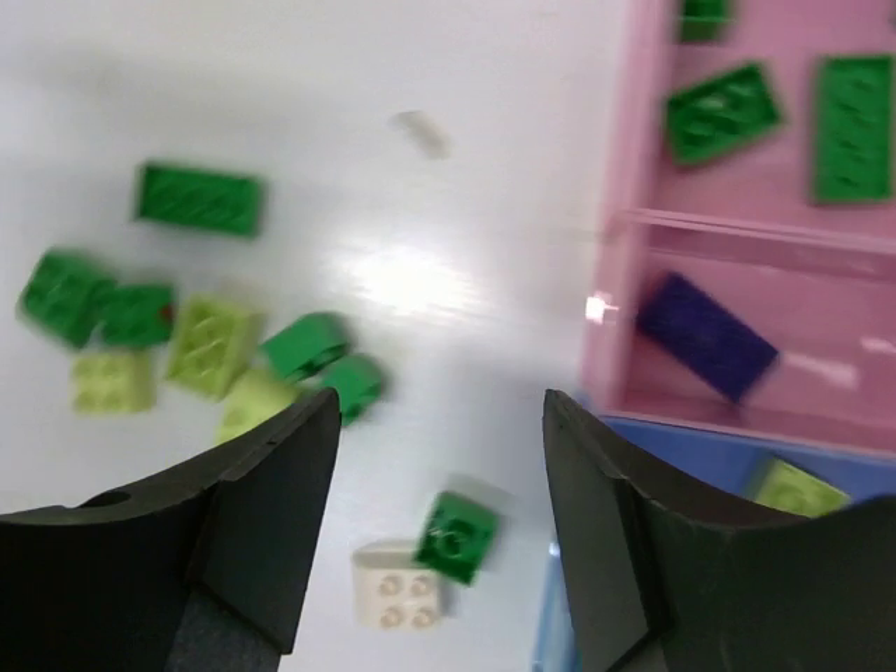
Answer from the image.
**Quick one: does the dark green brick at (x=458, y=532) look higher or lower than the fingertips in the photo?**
Lower

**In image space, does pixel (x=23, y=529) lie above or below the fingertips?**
Below

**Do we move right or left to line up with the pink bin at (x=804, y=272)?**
right

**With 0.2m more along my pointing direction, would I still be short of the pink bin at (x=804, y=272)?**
No

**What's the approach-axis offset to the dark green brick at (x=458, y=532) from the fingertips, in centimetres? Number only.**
1.4

